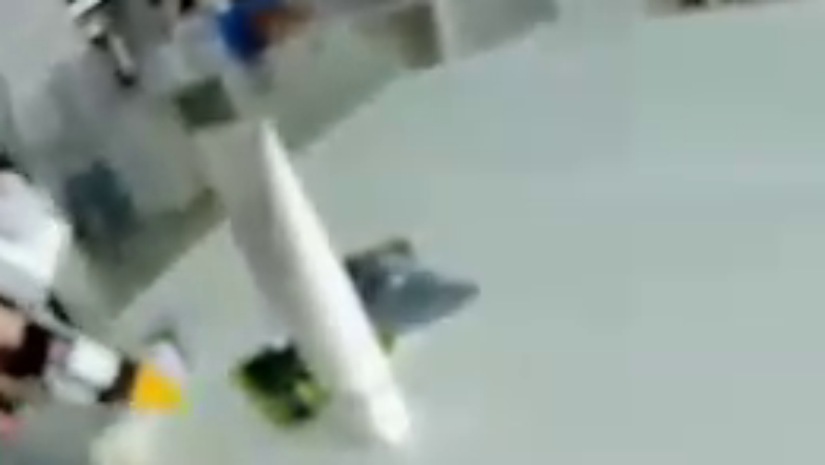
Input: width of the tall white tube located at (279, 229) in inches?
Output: 1.6 inches
